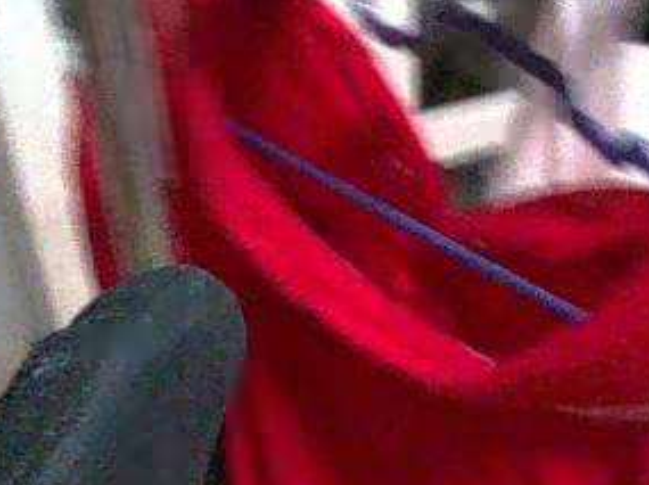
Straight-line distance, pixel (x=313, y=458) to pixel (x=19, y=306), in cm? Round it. The distance is about 69 cm.
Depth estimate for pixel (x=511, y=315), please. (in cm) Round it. Depth: 34 cm.
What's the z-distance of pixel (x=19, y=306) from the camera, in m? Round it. It's about 1.01 m away.
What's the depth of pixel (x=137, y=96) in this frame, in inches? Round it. Depth: 11 in.
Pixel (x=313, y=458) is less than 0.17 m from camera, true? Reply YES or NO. NO
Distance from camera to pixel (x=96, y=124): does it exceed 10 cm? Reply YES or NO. YES
